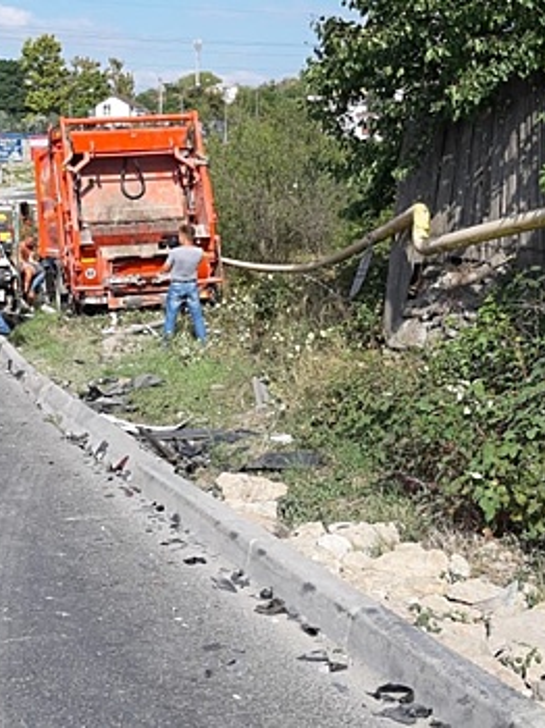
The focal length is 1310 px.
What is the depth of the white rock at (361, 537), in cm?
641.0
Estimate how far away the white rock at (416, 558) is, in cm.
597.9
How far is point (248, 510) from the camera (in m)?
7.158
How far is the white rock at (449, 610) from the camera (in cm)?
540.6
